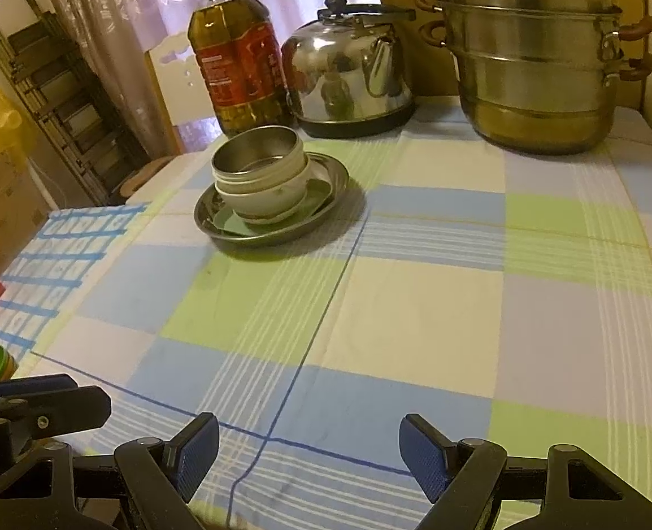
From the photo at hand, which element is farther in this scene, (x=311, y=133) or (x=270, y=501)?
(x=311, y=133)

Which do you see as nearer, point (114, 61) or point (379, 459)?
point (379, 459)

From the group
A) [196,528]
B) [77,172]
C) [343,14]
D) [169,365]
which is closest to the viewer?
[196,528]

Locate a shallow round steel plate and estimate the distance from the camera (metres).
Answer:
(284, 231), 0.489 metres

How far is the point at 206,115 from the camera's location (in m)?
1.65

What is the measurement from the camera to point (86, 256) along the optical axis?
3.930 ft

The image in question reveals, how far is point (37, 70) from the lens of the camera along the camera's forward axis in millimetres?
1721

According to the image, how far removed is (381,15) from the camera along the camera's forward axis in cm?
60.6

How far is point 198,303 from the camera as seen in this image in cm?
46.7

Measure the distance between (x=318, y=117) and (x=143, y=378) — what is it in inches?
20.55

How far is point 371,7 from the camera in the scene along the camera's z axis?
0.67m

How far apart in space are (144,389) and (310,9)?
1.64m

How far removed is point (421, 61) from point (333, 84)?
0.21 metres

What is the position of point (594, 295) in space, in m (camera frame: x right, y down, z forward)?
(0.260, 0.021, 0.349)

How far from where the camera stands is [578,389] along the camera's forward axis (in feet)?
0.93

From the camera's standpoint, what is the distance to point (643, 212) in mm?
419

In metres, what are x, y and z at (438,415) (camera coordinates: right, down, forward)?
(0.088, 0.113, 0.301)

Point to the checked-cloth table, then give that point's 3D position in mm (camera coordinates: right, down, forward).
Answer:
(424, 296), at (94, 30, 400)

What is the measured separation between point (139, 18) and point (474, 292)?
2086mm
